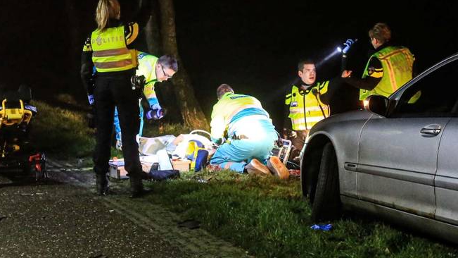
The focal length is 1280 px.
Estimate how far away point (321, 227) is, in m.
10.750
